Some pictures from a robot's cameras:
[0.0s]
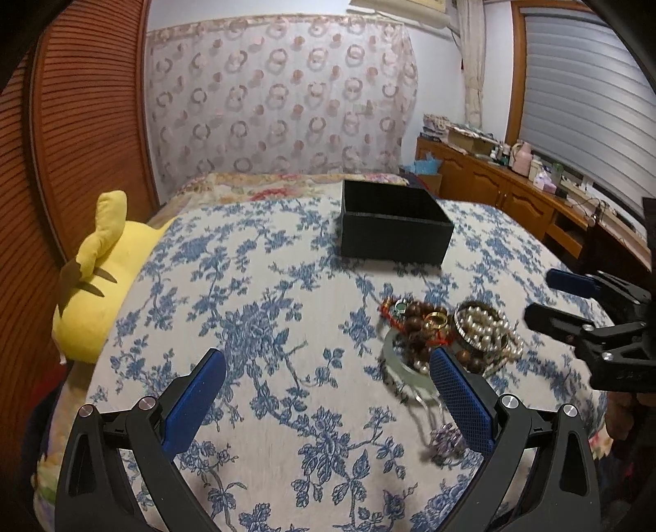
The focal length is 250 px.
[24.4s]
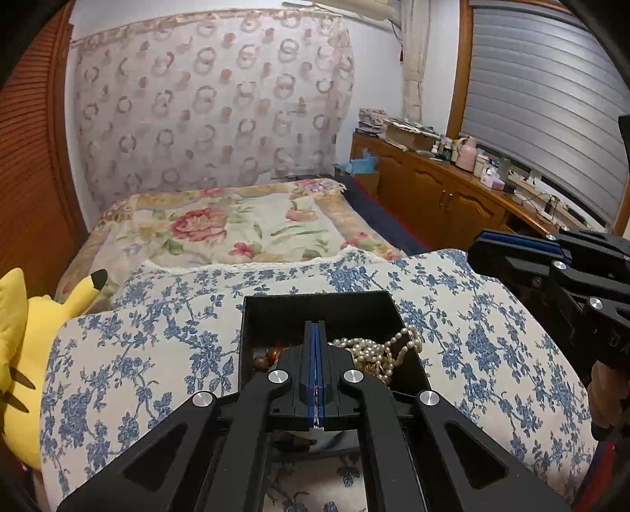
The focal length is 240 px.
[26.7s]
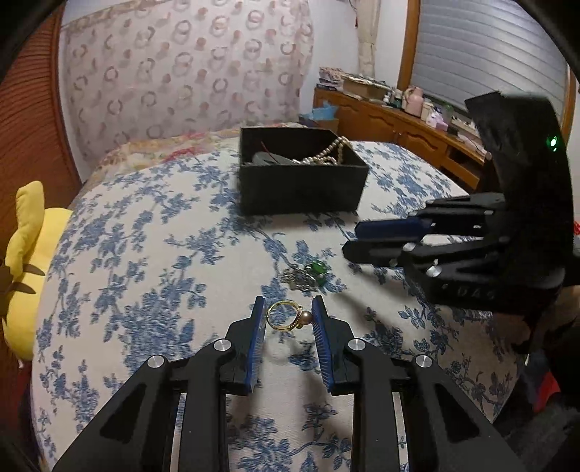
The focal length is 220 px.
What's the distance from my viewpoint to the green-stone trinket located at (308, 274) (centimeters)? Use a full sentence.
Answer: Measured from the camera, the green-stone trinket located at (308, 274) is 17.7 cm away.
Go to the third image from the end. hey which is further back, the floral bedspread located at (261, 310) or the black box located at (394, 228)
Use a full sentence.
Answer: Given the floral bedspread located at (261, 310) and the black box located at (394, 228), the farther one from the lens is the black box.
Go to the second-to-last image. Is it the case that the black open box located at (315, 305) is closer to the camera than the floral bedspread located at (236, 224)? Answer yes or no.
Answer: yes
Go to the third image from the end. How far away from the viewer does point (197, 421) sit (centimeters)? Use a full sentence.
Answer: Seen from the camera, point (197, 421) lies at a depth of 7.4 cm.
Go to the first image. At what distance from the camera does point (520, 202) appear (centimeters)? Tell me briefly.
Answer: From the lens, point (520, 202) is about 112.6 cm away.
